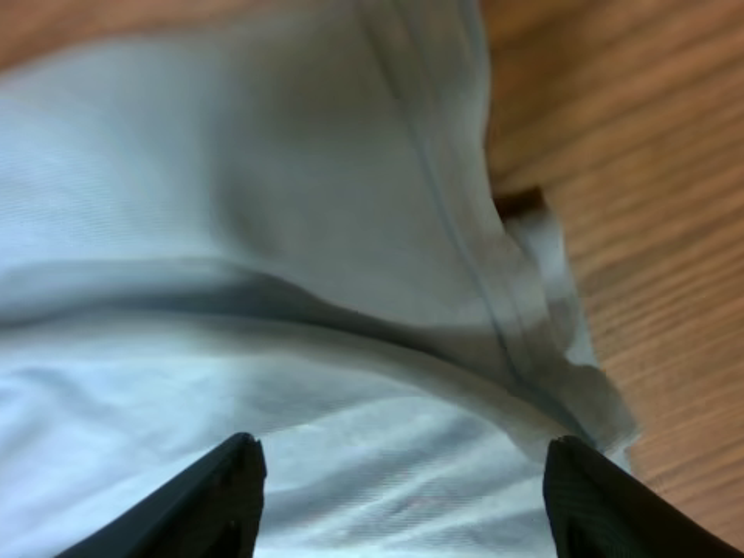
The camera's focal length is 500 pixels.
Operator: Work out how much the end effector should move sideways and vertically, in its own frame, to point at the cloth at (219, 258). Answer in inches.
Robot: Left 1.9in, up 0.8in.
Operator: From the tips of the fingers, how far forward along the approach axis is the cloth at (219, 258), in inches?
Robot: 2.0in.
